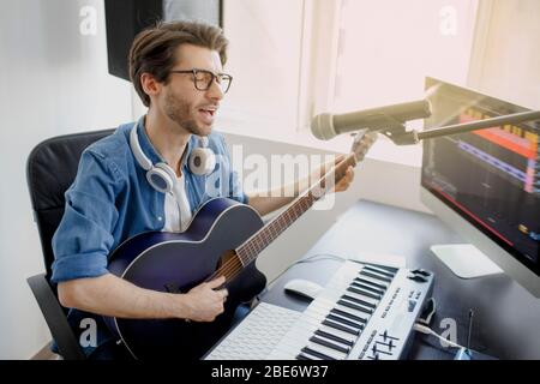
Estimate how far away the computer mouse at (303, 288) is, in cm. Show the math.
Edges: (286, 282), (320, 293)
Physical size ≈ 9.3 cm
Size in pixels = √((320 - 286)² + (293 - 282)²) = 36 px
Focal length ≈ 510 px
Depth = focal length · physical size / size in pixels = 510 · 9.3 / 36 = 131.8 cm
